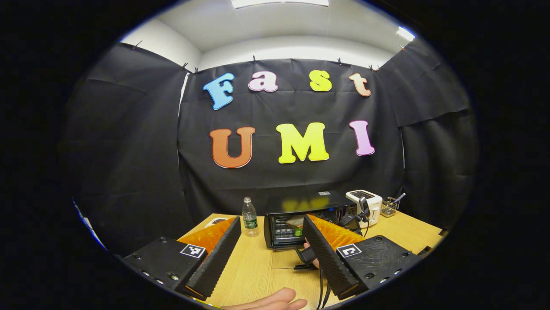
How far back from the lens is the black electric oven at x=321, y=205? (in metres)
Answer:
Looks like 0.426 metres.
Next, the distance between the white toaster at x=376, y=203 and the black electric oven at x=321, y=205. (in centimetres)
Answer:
Around 26.5 centimetres, point to point.
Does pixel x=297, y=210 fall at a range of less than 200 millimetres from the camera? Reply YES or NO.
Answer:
NO
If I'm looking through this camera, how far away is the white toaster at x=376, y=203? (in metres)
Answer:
It's about 0.426 metres away.
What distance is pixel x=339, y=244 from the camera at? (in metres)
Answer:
Approximately 0.075 metres.
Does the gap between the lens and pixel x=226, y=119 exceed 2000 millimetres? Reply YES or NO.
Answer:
NO
